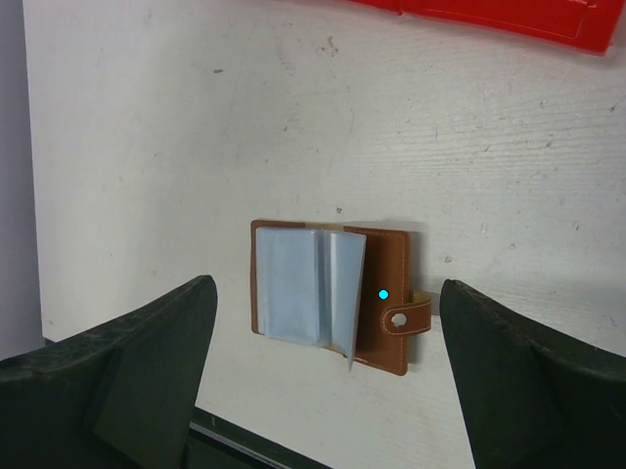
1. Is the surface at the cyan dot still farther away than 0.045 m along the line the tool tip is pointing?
yes
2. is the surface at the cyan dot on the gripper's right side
yes
